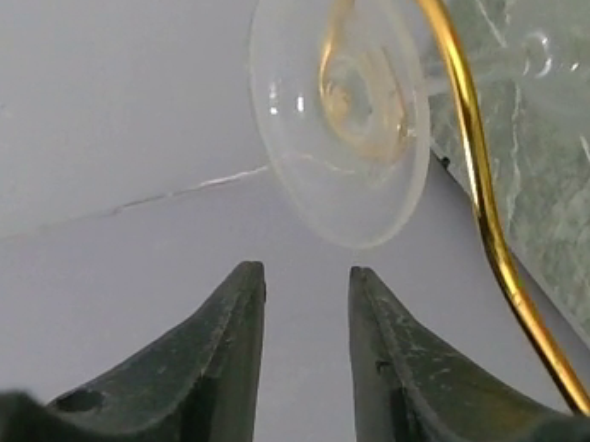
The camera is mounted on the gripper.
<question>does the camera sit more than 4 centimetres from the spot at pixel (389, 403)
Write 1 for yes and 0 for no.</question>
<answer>1</answer>
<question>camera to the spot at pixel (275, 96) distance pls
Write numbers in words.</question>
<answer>Seventeen centimetres.</answer>
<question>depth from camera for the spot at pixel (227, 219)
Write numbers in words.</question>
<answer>Forty-seven centimetres.</answer>
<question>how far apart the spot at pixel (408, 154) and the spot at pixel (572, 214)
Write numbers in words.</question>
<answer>Thirty-one centimetres.</answer>
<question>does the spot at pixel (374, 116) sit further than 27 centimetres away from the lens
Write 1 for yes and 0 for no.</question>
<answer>0</answer>
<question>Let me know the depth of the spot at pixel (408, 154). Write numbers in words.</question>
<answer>Fifteen centimetres.</answer>
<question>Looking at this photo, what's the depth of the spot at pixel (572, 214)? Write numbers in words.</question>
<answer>Forty-one centimetres.</answer>
